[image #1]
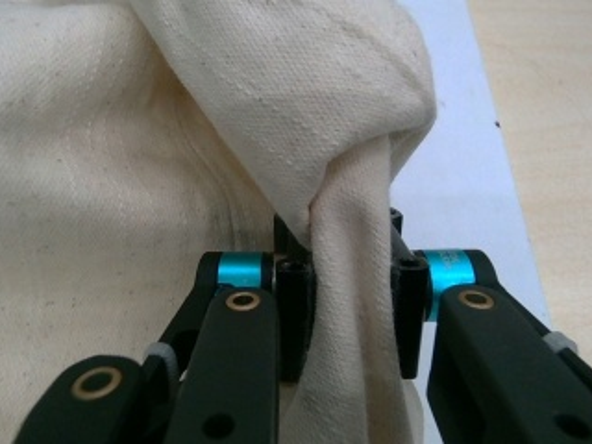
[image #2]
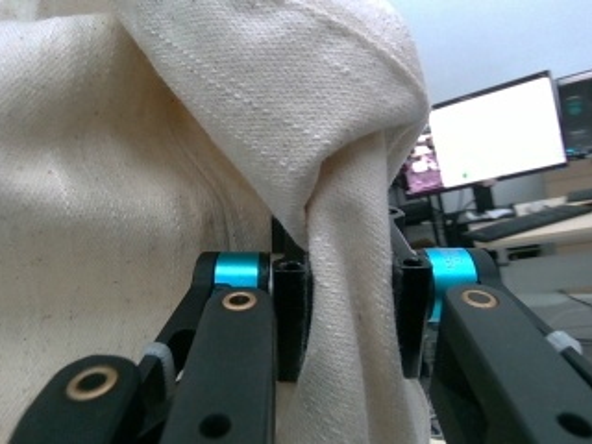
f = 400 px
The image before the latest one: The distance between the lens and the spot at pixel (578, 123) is 21.5 cm.
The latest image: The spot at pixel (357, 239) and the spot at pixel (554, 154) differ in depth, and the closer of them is the spot at pixel (357, 239).
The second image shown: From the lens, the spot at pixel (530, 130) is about 157.5 cm away.
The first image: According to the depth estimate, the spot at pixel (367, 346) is 8.2 cm from the camera.
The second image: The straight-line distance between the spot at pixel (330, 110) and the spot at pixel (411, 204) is 334.0 cm.
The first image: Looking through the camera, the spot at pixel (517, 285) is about 15.6 cm away.
